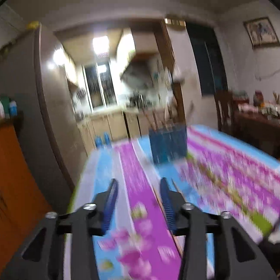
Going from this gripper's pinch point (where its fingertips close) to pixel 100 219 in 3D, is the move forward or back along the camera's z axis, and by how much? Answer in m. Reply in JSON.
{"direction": "back", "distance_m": 0.063}

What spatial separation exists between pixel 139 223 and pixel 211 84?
2.242 metres

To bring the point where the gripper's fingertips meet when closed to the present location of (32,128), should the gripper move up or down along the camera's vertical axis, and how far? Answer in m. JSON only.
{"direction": "up", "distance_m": 0.134}

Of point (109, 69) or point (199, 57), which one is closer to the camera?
point (199, 57)

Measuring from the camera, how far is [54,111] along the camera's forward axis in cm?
80.0

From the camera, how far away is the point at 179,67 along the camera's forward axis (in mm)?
1473

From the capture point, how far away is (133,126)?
227.2 cm

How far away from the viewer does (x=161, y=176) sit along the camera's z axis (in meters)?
0.435

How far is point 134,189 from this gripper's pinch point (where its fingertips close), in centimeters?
28.9

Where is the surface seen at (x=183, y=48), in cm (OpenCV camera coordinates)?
(60.8, -127.6, 145.8)

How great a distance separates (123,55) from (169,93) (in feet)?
4.767

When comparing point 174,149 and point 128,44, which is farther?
point 128,44

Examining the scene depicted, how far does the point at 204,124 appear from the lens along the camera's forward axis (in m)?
1.839

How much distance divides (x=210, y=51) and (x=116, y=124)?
2.618 m

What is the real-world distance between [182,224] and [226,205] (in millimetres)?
296

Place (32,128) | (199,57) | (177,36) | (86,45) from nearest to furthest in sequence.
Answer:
(32,128), (177,36), (199,57), (86,45)

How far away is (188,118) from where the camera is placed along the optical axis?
1.722m

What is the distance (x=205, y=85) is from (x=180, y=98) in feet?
1.894

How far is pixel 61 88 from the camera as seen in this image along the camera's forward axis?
0.961m

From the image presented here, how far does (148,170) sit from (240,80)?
2466 millimetres

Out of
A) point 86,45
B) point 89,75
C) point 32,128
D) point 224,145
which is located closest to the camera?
point 224,145

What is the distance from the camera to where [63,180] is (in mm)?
833

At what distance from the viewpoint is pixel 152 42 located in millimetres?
1595

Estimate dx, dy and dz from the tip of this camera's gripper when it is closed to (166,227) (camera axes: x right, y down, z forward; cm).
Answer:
(6.1, 15.2, 11.5)

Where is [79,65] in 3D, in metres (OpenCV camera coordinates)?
(-1.669, -2.079, 2.987)

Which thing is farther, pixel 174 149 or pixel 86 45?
pixel 86 45

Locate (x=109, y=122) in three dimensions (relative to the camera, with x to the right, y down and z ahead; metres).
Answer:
(-0.742, -0.432, 3.166)
